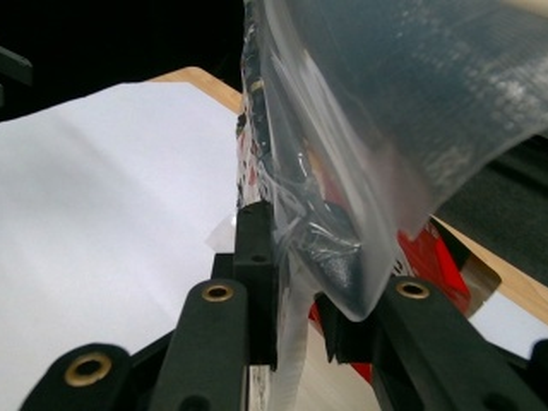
Prompt: Estimate depth: the spot at column 29, row 211. Give it in inches. Just the number.
Response: 18.6

Prompt: How far does the spot at column 218, row 86 sit from the spot at column 365, row 336, in inches? Just the number.
Response: 29.1

Prompt: what depth is the spot at column 38, row 136 at
Give it in inches. Just the number.
Response: 22.7

Prompt: Of the spot at column 482, row 178 and the spot at column 365, row 336, which has the smaller depth?
Response: spot at column 365, row 336

Prompt: Which has the lower depth value, the spot at column 225, row 310 or the spot at column 201, row 247?
Response: spot at column 225, row 310

Prompt: What's the distance between the spot at column 482, row 178 and the spot at column 38, row 136, in inches? Just the number.
Response: 68.2

Prompt: How far does the camera sit from the spot at column 218, row 86, in inches? Just the number.
Response: 29.6

